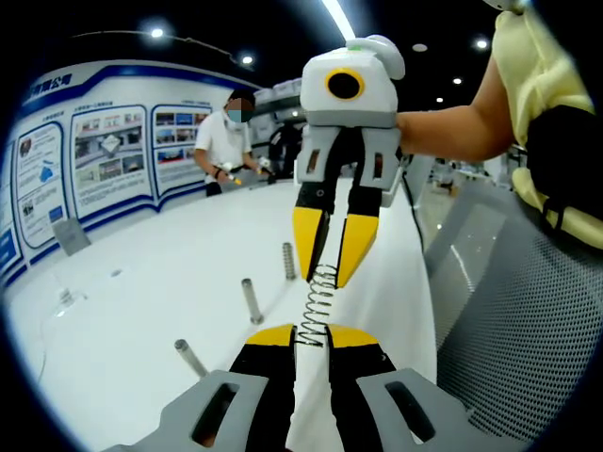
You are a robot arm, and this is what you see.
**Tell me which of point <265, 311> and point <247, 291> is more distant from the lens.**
It's point <265, 311>.

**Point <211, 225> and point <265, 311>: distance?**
roughly 45.8 cm

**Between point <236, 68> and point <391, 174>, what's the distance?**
364.8 cm or so.

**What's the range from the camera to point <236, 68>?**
Around 232.2 cm.

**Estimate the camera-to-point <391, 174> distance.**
I'd say 12.6 cm.

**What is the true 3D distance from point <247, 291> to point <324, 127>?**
Just about 17.5 cm.

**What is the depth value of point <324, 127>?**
I'd say 15.5 cm.

